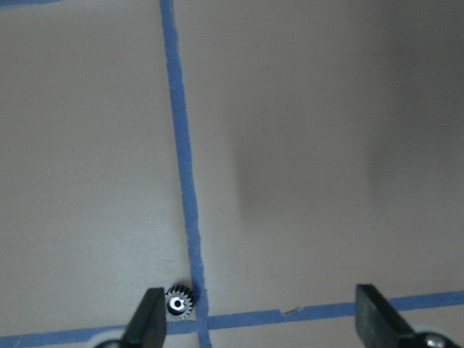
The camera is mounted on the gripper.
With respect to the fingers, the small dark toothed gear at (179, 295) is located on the left.
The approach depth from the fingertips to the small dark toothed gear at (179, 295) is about 7 centimeters.
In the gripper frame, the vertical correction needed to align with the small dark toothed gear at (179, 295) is 3 centimeters down.
